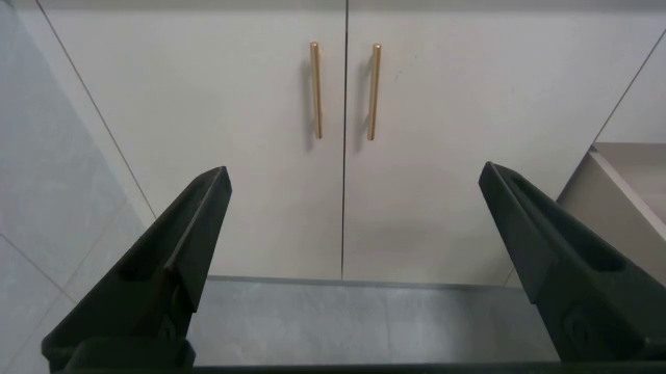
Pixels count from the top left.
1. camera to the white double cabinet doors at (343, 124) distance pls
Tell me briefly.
Maybe 548 mm.
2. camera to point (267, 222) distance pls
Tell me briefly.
Maybe 721 mm.
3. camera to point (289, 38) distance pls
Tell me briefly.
Maybe 456 mm.
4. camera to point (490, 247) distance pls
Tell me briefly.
Maybe 750 mm.
